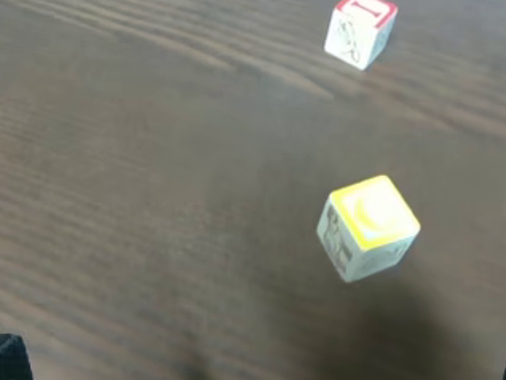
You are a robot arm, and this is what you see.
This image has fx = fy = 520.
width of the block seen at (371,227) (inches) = 1.6
